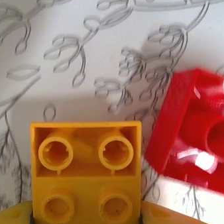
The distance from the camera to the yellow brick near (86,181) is 7 cm.
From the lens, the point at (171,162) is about 8 cm away.
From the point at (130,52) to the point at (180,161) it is 4 cm.
